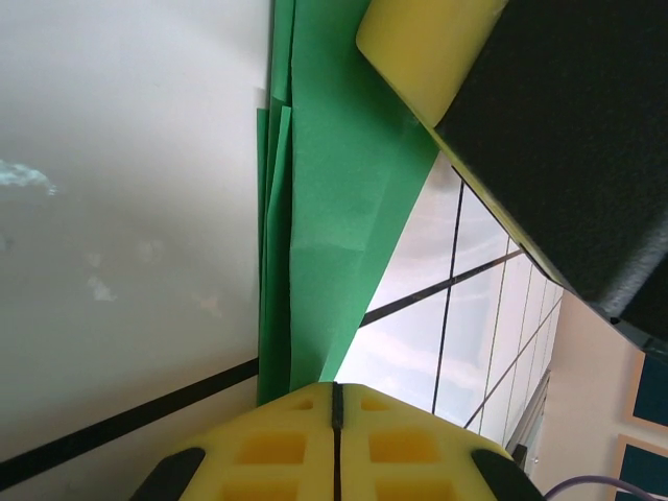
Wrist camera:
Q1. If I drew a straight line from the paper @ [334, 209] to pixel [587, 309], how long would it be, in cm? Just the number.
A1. 62.7

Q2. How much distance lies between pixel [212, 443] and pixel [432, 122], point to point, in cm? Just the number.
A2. 6.1

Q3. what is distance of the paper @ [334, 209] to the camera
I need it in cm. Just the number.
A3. 9.4

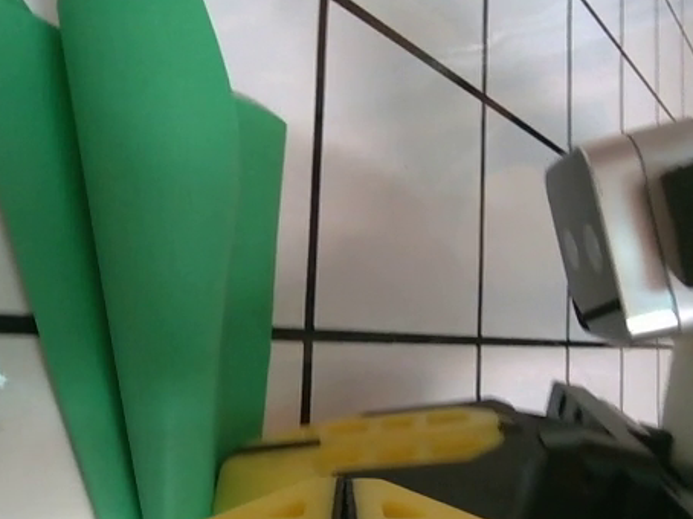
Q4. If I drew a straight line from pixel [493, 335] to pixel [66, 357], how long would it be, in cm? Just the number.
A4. 18.1

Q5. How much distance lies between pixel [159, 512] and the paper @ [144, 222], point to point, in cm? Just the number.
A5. 5.7

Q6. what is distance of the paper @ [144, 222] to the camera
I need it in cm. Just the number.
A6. 11.2

